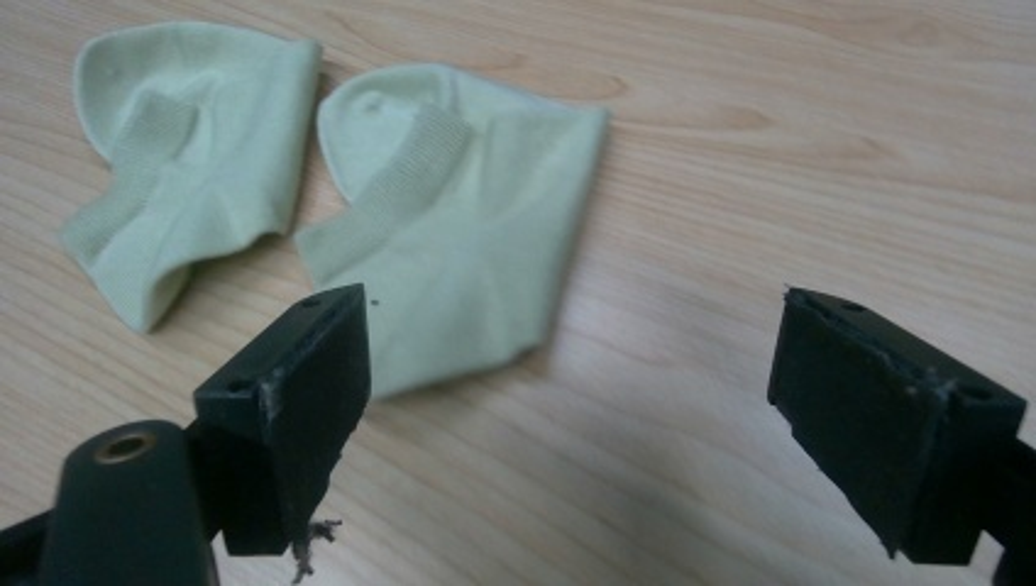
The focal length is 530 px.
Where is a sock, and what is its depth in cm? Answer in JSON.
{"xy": [463, 157], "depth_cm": 18.3}
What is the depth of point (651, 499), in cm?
12.7
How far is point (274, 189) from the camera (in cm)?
17.0
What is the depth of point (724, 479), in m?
0.127
